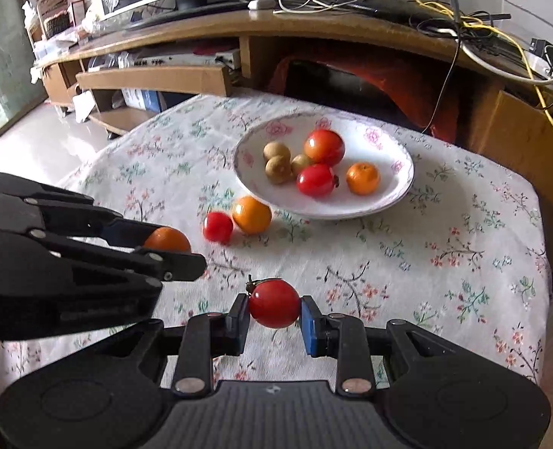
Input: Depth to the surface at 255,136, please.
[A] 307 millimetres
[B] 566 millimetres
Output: A
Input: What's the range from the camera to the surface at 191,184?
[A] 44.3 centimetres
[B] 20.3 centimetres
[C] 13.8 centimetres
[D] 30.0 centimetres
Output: D
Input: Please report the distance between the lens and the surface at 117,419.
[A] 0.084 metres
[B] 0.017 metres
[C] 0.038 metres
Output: C
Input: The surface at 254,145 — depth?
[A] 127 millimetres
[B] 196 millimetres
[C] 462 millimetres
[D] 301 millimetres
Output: D
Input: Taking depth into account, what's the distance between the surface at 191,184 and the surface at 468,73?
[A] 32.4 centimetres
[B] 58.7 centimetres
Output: B
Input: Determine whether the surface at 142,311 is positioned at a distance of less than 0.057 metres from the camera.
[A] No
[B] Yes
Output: A
